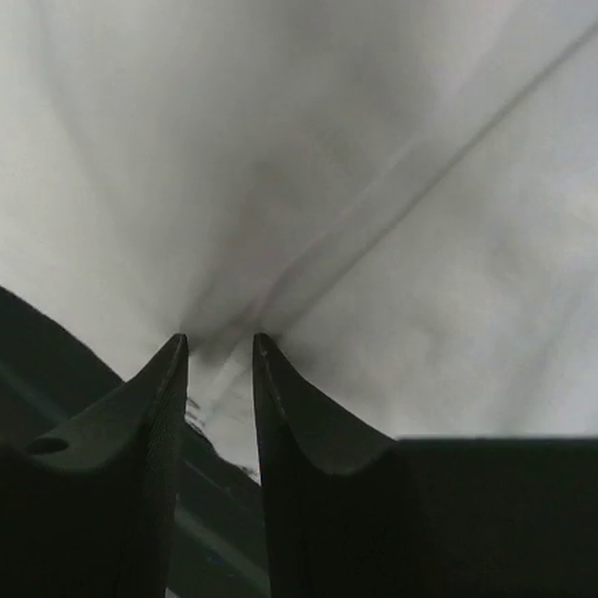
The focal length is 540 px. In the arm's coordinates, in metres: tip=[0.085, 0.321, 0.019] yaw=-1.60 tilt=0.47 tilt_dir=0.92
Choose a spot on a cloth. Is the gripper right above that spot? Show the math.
Cloth: pixel (374, 154)
Where the gripper would land: (228, 330)
Offset right in the picture ≈ 0.032 m
Offset up in the picture ≈ 0.058 m
Picture right, in the arm's axes = (cos(yaw), sin(yaw)) = (cos(-1.60), sin(-1.60)) = (-0.029, -1.000)
Picture up, in the arm's axes = (-sin(yaw), cos(yaw)) = (1.000, -0.029)
Move = offset right × picture right + offset up × picture up = 0.032 × (-0.029, -1.000) + 0.058 × (1.000, -0.029) = (0.057, -0.034) m
Goal = tip + move = (0.085, 0.321) + (0.057, -0.034) = (0.142, 0.287) m
Length of the move = √(0.057² + (-0.034)²) = 0.066 m
Lined up (within 0.02 m)? 0.066 ≥ 0.02, so no
